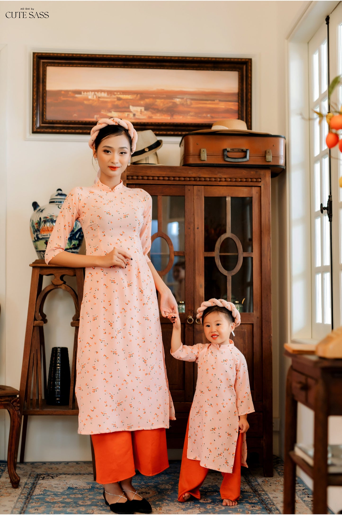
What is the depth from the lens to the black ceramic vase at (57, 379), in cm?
264.3
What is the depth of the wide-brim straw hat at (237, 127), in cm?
272.3
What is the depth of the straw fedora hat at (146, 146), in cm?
263.5
